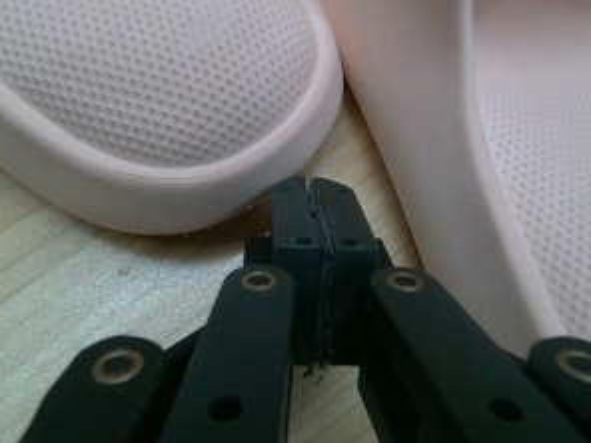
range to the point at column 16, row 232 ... 102 mm
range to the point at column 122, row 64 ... 88 mm
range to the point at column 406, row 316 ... 65 mm
